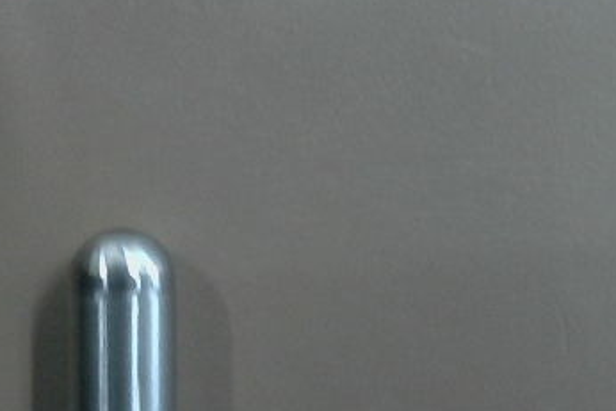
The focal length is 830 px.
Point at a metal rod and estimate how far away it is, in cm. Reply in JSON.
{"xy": [125, 365], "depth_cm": 18.2}
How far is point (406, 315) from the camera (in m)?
0.200
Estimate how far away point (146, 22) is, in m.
0.197
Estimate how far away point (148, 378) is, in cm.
18.3
